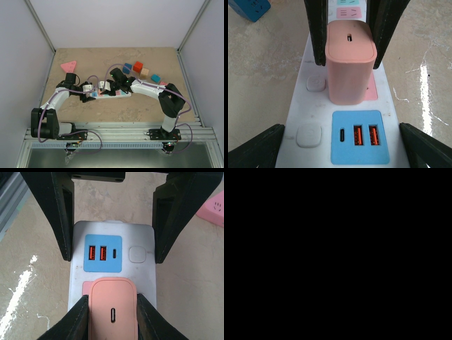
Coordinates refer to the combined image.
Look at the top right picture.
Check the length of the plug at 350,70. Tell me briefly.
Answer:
Approximately 6cm.
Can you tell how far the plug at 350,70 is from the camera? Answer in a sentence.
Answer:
The camera is 7cm from the plug at 350,70.
